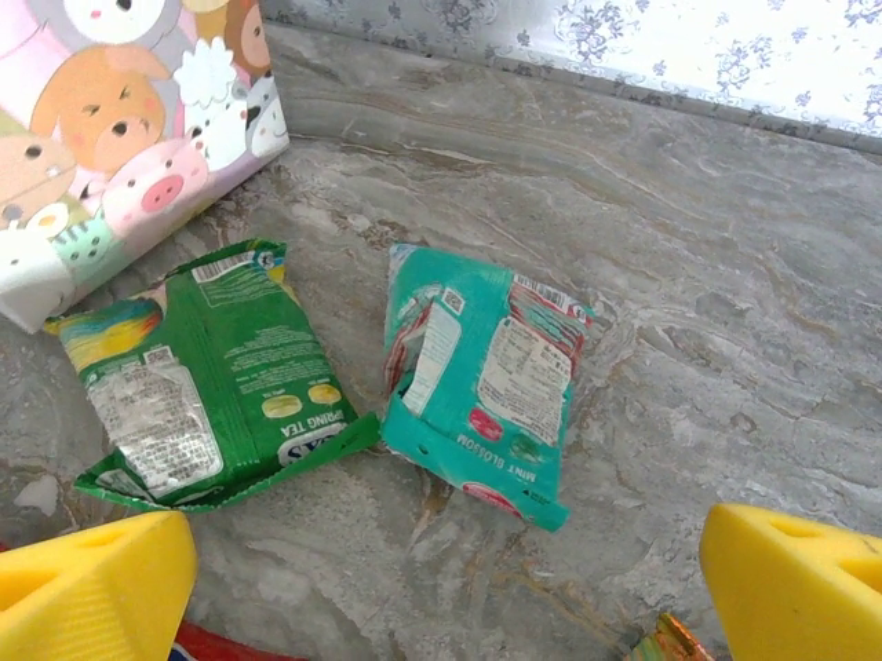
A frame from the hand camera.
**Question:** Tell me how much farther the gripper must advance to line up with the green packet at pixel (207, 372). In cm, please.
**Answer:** 15.3 cm

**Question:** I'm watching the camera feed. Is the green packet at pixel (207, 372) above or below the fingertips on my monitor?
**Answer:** Above

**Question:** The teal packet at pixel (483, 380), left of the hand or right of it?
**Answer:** Right

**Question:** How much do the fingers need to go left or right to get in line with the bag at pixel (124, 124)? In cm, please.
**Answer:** Left by 16.3 cm

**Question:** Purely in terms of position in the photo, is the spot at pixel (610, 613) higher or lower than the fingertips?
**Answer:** Lower

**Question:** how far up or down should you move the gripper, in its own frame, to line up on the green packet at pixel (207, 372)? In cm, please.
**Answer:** Down by 5.5 cm

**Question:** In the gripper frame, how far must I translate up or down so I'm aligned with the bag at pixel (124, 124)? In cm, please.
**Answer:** Up by 5.1 cm

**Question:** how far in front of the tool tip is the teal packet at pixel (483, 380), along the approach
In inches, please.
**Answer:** 6.0 in

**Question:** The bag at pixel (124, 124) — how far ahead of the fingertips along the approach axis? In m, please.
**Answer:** 0.223 m

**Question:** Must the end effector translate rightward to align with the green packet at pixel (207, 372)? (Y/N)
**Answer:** N

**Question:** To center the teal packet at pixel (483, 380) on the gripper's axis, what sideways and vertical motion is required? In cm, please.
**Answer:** Right by 1.9 cm / down by 5.8 cm

